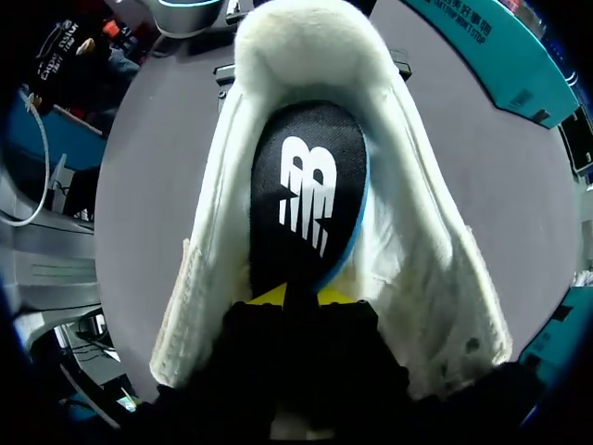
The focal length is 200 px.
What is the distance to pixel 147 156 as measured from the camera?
0.18 metres

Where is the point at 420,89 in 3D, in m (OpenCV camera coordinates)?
(0.125, -0.130, 0.147)

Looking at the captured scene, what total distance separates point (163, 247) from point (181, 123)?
0.14m

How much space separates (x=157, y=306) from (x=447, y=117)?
1.162 ft

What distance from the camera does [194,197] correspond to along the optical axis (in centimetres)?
15.7

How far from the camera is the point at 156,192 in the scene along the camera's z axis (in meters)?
0.16

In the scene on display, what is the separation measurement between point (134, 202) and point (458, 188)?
33.3 cm

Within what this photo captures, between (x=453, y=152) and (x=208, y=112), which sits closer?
(x=453, y=152)

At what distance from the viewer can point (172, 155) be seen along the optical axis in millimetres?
169

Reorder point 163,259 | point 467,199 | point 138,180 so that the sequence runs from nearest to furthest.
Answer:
point 467,199, point 163,259, point 138,180

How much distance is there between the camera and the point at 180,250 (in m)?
0.15

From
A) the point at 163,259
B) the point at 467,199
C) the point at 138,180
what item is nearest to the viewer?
the point at 467,199

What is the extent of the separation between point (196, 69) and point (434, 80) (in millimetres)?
305

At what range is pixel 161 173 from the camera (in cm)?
16.7

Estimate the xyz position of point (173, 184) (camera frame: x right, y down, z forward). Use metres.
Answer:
(-0.124, -0.028, 0.162)

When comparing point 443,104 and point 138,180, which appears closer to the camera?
point 443,104

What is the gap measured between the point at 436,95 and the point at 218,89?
9.50 inches

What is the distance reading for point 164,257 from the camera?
0.499 ft

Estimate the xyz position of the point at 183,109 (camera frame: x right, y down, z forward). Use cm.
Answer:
(-13.8, -12.2, 17.8)

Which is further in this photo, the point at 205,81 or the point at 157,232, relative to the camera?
the point at 205,81

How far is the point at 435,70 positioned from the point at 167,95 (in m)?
0.35

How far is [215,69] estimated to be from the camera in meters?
0.10

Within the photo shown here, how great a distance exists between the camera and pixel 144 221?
0.16 m
